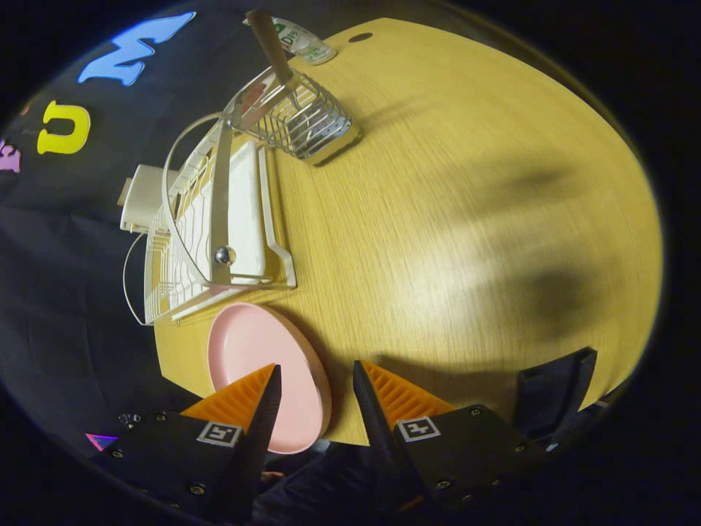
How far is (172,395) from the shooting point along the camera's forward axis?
0.743 metres

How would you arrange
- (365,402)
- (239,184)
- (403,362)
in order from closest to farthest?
(365,402), (403,362), (239,184)

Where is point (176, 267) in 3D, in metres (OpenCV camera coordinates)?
(-0.364, 0.008, 0.408)

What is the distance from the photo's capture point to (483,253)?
130 millimetres

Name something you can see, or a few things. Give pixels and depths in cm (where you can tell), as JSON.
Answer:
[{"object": "white box", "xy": [145, 197], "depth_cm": 42.4}, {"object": "wire basket", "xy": [309, 120]}, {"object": "wooden table", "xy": [463, 219], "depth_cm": 14.0}, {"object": "white dish rack", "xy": [215, 219], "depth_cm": 16.7}, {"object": "wooden handle", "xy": [269, 44]}, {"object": "pink plate", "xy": [251, 351], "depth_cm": 23.4}]

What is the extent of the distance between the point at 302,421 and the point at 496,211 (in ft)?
0.828

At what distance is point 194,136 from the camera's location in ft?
1.675

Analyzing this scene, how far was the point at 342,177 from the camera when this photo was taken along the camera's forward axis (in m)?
0.203

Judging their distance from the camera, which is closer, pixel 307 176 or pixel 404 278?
pixel 404 278

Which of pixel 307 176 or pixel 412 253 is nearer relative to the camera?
pixel 412 253

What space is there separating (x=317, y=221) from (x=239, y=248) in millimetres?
124

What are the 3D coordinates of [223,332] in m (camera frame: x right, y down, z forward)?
(-0.155, 0.100, 0.256)

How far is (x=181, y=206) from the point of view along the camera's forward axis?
491 millimetres

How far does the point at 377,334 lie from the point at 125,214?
0.635 m

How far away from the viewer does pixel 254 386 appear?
10.2 cm

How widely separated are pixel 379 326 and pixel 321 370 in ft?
0.207

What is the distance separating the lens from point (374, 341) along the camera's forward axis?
0.163 metres

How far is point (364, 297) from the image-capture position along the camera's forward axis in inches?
6.87
